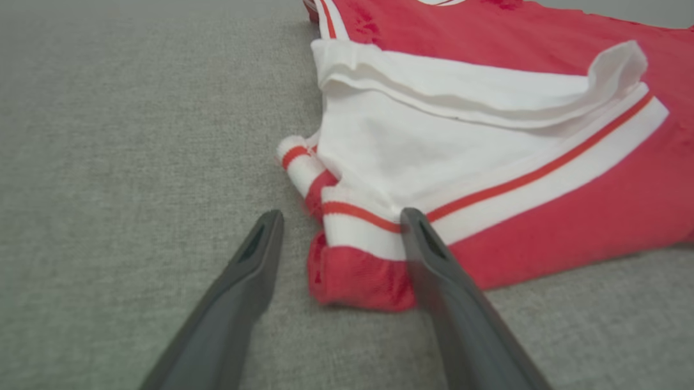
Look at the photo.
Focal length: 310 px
In this image, the depth of the red hem at (358,277) is roughly 8.6 centimeters.
Relative to the camera, the spot at (582,60) is deeper than the spot at (97,336) by 12.3 centimeters.
Along the camera's viewing axis, the white sleeve at (454,143) is 12.5 centimeters out.
In camera coordinates, the spot at (224,86) has a depth of 15.4 centimeters.
Measured point to point, the spot at (614,141) and the white sleeve at (454,143) are 8.0 centimeters apart.
The depth of the spot at (614,141) is 13.7 centimeters.
